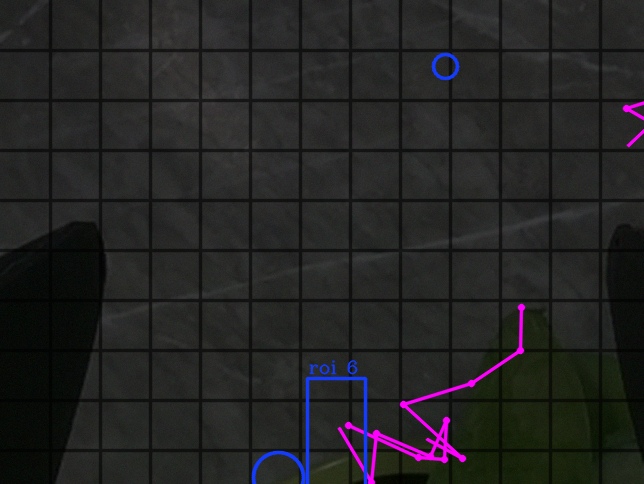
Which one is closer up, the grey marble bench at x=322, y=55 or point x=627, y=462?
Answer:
point x=627, y=462
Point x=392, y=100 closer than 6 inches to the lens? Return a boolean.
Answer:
false
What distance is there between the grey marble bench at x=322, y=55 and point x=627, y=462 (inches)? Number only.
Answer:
7.7
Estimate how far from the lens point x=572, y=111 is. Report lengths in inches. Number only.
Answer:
12.4
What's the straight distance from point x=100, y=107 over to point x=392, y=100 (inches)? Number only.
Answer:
4.7
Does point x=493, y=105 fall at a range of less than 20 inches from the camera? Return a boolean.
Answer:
true
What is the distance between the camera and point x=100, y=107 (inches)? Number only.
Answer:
14.3
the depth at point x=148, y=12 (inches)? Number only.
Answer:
13.9
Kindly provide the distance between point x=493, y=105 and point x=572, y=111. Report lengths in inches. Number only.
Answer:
1.1
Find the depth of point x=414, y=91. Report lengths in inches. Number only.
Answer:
13.0
